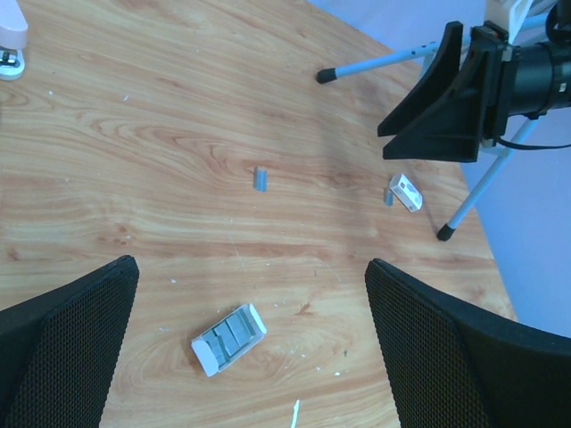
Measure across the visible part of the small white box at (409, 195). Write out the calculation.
Actual span ≈ 6.4 cm
Edges: (393, 177), (420, 208)
Span in the image = √((420 - 393)² + (208 - 177)²) = 41 px
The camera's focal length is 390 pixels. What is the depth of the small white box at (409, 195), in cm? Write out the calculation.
Distance from the camera = focal length × actual span / span in the image = 390 × 6.4 / 41 = 60.9 cm
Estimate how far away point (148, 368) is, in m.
0.280
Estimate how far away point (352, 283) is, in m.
0.449
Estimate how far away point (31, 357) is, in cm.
8.0
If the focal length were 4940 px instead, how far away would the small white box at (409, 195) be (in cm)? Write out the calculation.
Distance from the camera = focal length × actual span / span in the image = 4940 × 6.4 / 41 = 771.1 cm
